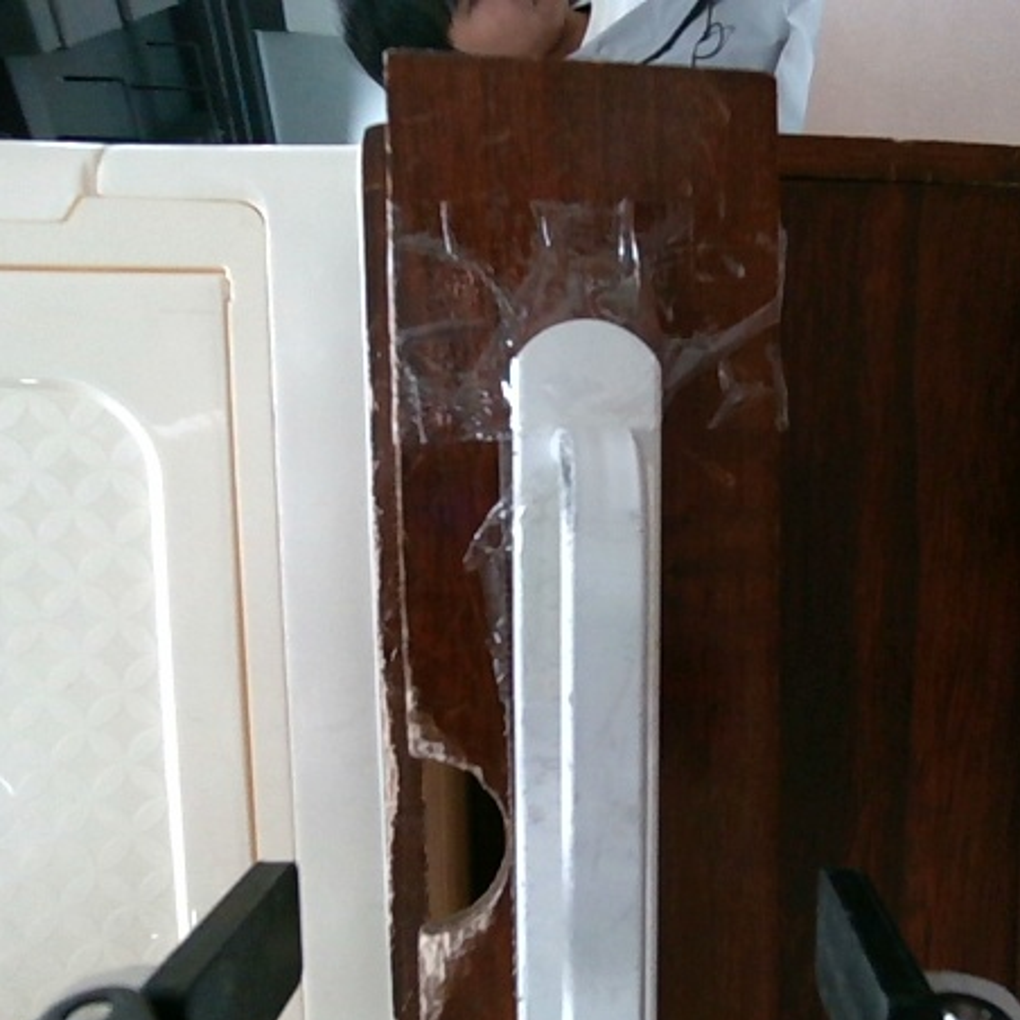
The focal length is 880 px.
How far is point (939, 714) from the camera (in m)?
0.272
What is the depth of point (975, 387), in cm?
26.6
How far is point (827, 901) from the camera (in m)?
0.136
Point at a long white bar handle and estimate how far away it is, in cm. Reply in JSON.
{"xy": [587, 377], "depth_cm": 15.5}
